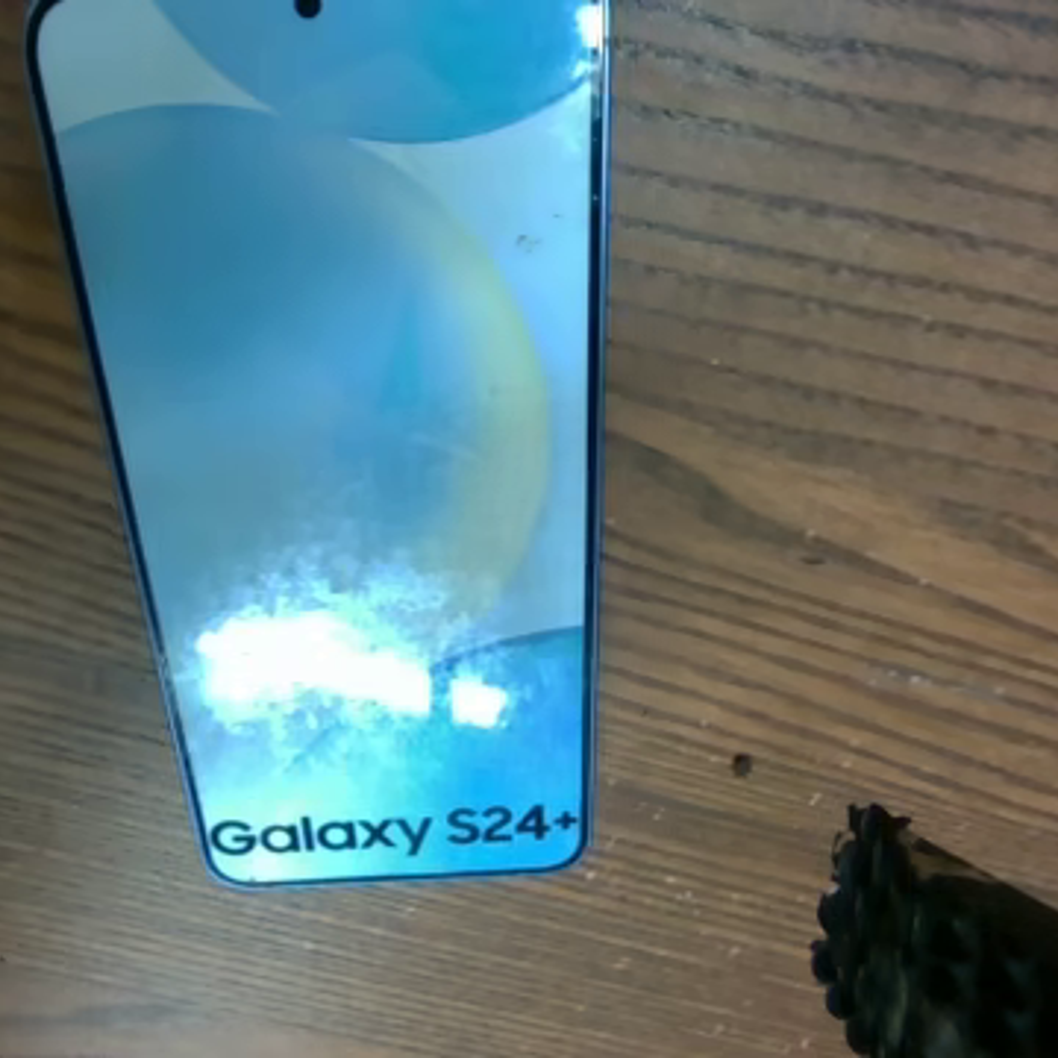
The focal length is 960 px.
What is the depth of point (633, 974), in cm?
21.3
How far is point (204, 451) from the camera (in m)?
0.147
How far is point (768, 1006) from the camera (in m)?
0.218
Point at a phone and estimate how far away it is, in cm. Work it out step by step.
Pixel: (339, 442)
Edges: (110, 443), (601, 443)
Size in the image = 601 - 110 = 491 px
Physical size: about 7.5 cm
Distance = focal length * physical size / size in the image = 960 * 7.5 / 491 = 14.7 cm
